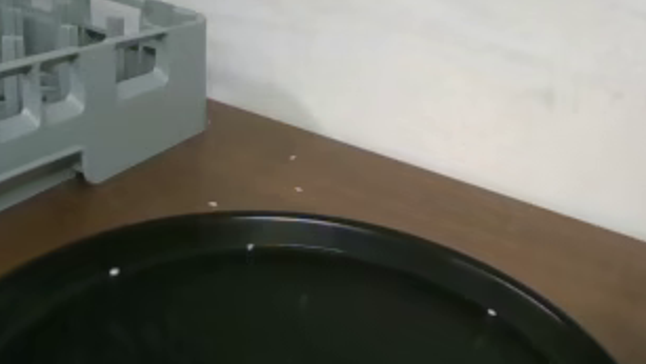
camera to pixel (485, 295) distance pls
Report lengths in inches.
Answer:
16.9 in or so.
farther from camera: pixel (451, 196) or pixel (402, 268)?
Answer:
Pixel (451, 196) is farther.
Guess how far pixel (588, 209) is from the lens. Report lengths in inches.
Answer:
I'd say 23.6 in.
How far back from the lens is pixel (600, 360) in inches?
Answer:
Looks like 14.5 in.
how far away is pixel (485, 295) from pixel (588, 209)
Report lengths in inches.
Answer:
Best guess: 8.7 in.
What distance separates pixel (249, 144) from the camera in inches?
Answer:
Its depth is about 25.2 in.
